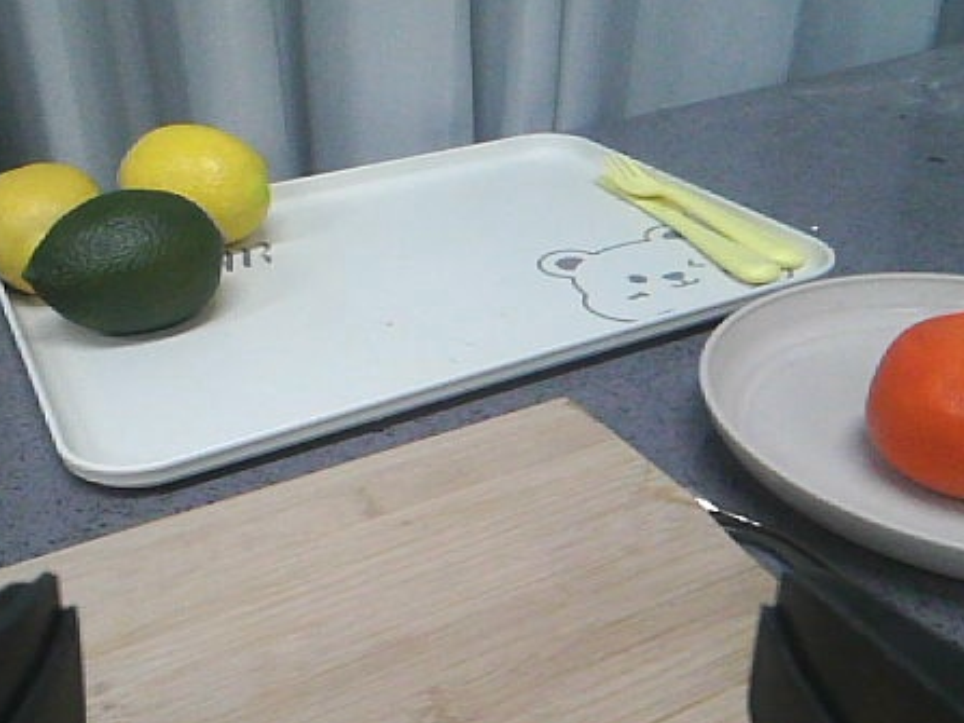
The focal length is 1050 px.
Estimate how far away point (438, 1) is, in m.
0.67
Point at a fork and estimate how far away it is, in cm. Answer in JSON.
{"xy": [632, 180], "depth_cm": 62.8}
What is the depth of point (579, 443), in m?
0.38
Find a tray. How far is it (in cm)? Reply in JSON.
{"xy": [406, 283], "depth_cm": 53.8}
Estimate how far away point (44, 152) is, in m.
0.62
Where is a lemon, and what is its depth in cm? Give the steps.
Pixel: (201, 162)
Edges: (138, 140), (268, 208)
Span in pixels = √((268 − 138)² + (208 − 140)²) = 147 px
Real span ≈ 7.6 cm
Depth = focal length × real span ÷ span in pixels = 1050 × 7.6 ÷ 147 = 54.3 cm
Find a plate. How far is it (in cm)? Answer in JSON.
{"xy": [790, 363], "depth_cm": 44.4}
